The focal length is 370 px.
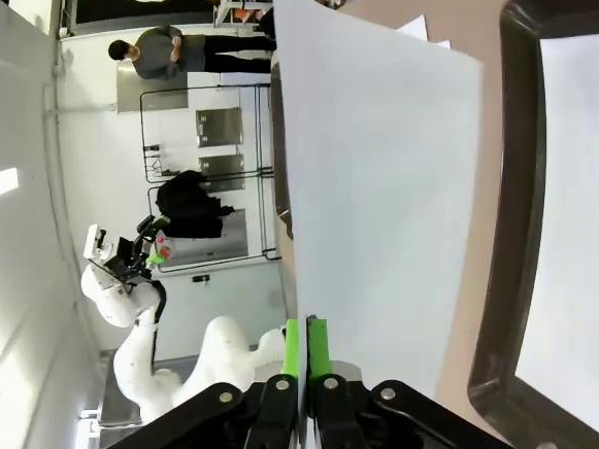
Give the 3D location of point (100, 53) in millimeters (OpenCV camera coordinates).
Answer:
(-2353, -2032, 3628)

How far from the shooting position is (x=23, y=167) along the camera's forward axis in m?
2.800

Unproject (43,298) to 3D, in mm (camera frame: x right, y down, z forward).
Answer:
(-2476, 698, 2950)

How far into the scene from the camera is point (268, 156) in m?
4.531

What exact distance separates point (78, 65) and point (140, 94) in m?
0.909

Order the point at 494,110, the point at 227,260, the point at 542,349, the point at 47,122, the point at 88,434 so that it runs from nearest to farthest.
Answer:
the point at 542,349, the point at 494,110, the point at 88,434, the point at 47,122, the point at 227,260

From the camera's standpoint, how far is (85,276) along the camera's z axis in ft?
2.508

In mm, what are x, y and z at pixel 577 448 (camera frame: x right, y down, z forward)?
(234, 188, 206)

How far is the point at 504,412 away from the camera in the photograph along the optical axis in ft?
0.958

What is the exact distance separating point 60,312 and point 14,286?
1.017 metres

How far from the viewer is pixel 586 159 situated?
0.206 meters

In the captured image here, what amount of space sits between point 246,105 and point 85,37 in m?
2.225

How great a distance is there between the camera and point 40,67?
3091 mm

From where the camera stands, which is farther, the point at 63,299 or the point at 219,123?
the point at 219,123

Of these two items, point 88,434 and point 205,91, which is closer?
point 88,434

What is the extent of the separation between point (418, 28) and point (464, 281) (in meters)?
0.289

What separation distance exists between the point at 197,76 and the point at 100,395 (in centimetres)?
396.3

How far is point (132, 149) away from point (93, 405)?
9.983ft

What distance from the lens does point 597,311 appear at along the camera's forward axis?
20.5 cm

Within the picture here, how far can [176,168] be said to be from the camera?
4.222 meters

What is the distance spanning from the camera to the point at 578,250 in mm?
220

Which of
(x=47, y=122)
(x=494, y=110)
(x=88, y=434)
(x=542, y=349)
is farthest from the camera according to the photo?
(x=47, y=122)

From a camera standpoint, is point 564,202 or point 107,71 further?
point 107,71
